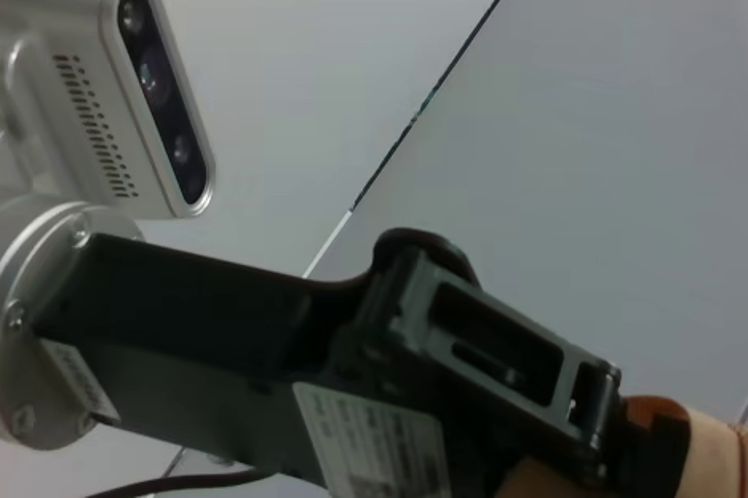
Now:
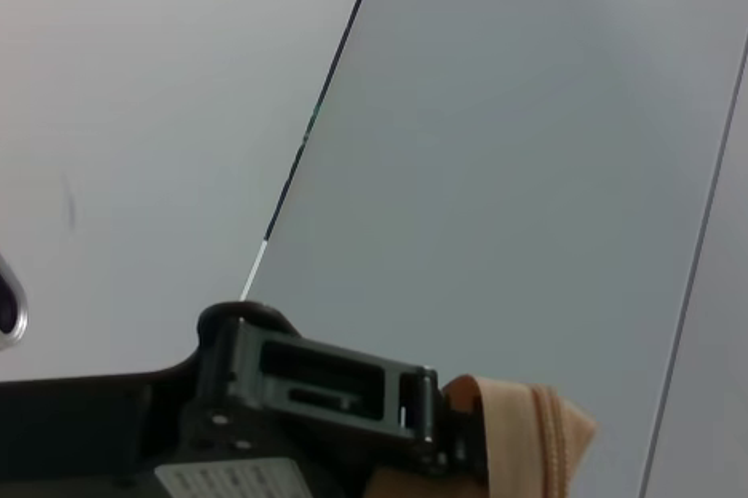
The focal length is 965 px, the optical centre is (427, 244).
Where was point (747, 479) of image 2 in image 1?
out of view
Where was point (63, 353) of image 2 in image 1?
hidden
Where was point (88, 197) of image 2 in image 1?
[222, 116]
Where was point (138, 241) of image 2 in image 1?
[256, 171]
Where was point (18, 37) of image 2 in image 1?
out of view
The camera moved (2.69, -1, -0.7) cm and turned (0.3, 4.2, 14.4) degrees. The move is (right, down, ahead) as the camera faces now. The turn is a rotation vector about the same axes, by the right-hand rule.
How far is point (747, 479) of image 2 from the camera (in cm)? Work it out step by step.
Match in image 1: out of view, so can't triangulate
Estimated depth ≈ 48.8 cm
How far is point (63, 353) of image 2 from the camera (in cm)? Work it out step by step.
Match in image 1: hidden, so can't triangulate
Estimated depth ≈ 74.7 cm
